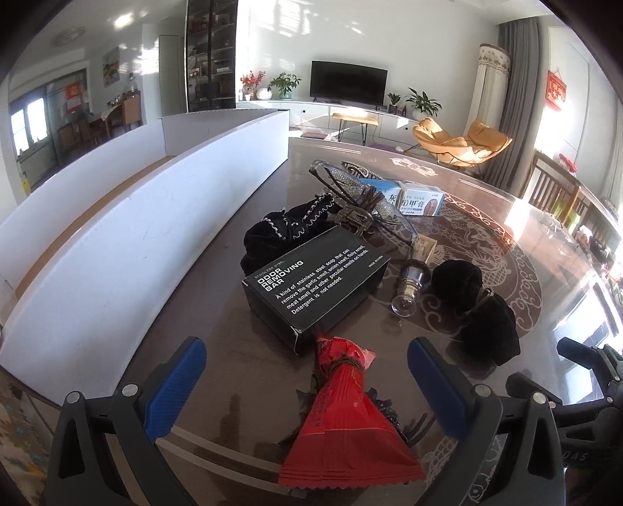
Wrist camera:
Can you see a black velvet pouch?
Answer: yes
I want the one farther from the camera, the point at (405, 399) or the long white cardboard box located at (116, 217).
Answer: the point at (405, 399)
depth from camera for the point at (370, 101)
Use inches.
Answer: 86.6 in
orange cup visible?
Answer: no
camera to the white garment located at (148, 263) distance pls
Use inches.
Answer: not found
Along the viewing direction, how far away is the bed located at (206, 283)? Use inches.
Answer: not in the image
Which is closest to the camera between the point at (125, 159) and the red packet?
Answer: the red packet
